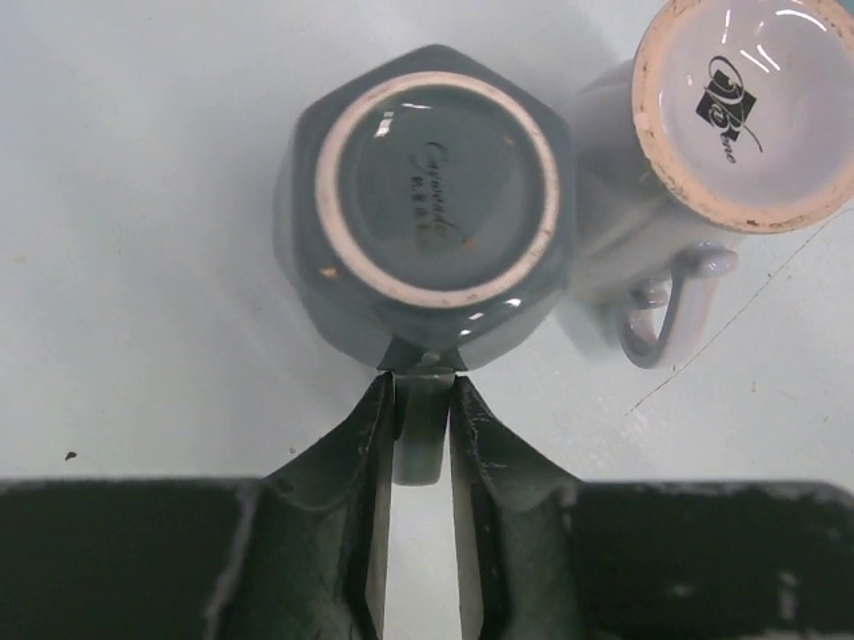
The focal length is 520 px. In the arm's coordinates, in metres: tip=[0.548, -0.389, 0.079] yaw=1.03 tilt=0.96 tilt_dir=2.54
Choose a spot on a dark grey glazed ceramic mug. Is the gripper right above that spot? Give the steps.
Dark grey glazed ceramic mug: pixel (423, 200)
Spot straight below the gripper: (425, 385)
Offset right in the picture ≈ -0.005 m
Offset up in the picture ≈ 0.037 m
Picture right, in the arm's axes = (cos(yaw), sin(yaw)) = (cos(1.03), sin(1.03)) = (0.515, 0.857)
Picture up, in the arm's axes = (-sin(yaw), cos(yaw)) = (-0.857, 0.515)
Move = offset right * picture right + offset up * picture up = -0.005 * (0.515, 0.857) + 0.037 * (-0.857, 0.515) = (-0.034, 0.015) m
Goal = tip + move = (0.548, -0.389) + (-0.034, 0.015) = (0.514, -0.374) m
Distance to move = sqrt((-0.034)^2 + 0.015^2) = 0.037 m
Lined up (within 0.02 m)? 0.037 >= 0.02, so no
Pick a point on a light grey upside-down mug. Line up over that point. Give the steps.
Light grey upside-down mug: pixel (741, 107)
Spot straight below the gripper: (425, 385)
Offset right in the picture ≈ 0.077 m
Offset up in the picture ≈ 0.070 m
Picture right, in the arm's axes = (cos(yaw), sin(yaw)) = (cos(1.03), sin(1.03)) = (0.515, 0.857)
Picture up, in the arm's axes = (-sin(yaw), cos(yaw)) = (-0.857, 0.515)
Move = offset right * picture right + offset up * picture up = 0.077 * (0.515, 0.857) + 0.070 * (-0.857, 0.515) = (-0.020, 0.102) m
Goal = tip + move = (0.548, -0.389) + (-0.020, 0.102) = (0.528, -0.287) m
Distance to move = sqrt((-0.020)^2 + 0.102^2) = 0.104 m
Lined up before the move (within 0.02 m)? 0.104 >= 0.02, so no
